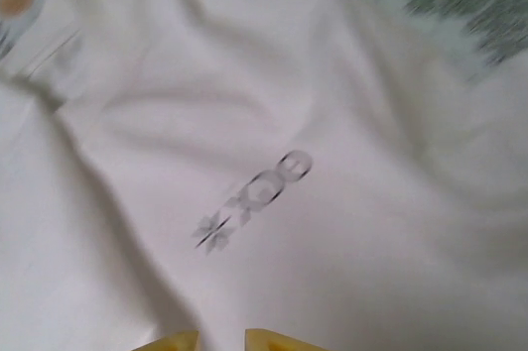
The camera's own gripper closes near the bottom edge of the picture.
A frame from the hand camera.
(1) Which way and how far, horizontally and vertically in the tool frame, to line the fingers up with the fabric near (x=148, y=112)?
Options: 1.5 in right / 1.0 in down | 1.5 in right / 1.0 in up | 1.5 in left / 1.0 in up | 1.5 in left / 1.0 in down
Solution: 1.5 in left / 1.0 in up
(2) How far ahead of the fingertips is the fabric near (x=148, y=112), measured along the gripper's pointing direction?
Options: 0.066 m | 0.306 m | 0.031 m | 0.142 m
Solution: 0.142 m
